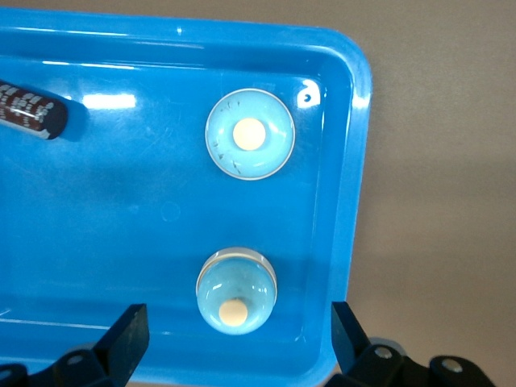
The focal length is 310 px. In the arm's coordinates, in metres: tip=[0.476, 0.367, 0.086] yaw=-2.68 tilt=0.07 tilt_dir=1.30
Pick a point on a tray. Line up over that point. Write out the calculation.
Tray: pixel (117, 207)
Where the gripper would land: (248, 259)
Offset right in the image ~ -0.105 m
Offset up in the image ~ 0.036 m
Image right, in the arm's axes = (cos(yaw), sin(yaw)) = (cos(-2.68), sin(-2.68)) = (-0.895, -0.445)
Image up, in the arm's axes = (-sin(yaw), cos(yaw)) = (0.445, -0.895)
Move = offset right * image right + offset up * image up = -0.105 * (-0.895, -0.445) + 0.036 * (0.445, -0.895) = (0.110, 0.015) m
Target = tip + move = (0.476, 0.367) + (0.110, 0.015) = (0.586, 0.382) m
Distance to move = sqrt(0.110**2 + 0.015**2) = 0.111 m
Already lined up (within 0.02 m)? 0.111 >= 0.02, so no
